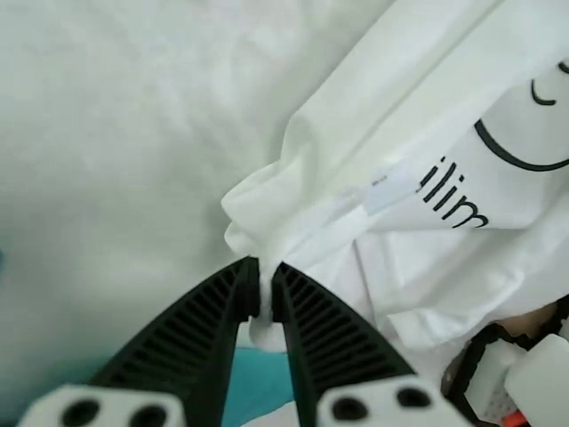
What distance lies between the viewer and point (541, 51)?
141mm

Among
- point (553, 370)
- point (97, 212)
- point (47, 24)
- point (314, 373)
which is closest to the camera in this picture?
point (314, 373)

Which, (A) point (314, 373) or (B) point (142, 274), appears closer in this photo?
(A) point (314, 373)

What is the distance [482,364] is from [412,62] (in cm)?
18.4

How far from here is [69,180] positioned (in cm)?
13.8

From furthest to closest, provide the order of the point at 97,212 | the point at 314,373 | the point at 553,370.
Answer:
the point at 553,370, the point at 97,212, the point at 314,373

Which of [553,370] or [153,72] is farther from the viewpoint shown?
[553,370]

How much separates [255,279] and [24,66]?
0.306ft

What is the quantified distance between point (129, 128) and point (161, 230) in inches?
1.63

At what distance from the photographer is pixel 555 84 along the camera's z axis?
15.1 cm

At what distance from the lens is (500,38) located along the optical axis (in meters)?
0.137

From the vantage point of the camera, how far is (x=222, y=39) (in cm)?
12.4

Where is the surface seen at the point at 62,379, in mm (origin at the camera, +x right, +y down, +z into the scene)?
(-102, 76, 186)

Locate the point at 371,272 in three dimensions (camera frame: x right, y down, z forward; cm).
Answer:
(3.9, 2.6, 18.1)

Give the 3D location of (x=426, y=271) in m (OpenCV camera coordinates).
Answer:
(0.066, 0.026, 0.188)

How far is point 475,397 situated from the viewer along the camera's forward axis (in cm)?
24.3

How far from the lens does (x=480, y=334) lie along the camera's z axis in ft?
0.752

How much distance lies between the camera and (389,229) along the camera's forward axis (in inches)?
6.74

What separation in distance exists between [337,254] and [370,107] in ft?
0.207

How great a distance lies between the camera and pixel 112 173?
140 mm

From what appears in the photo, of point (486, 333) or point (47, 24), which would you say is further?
point (486, 333)

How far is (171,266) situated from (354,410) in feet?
0.358

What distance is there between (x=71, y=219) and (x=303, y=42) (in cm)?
10.2
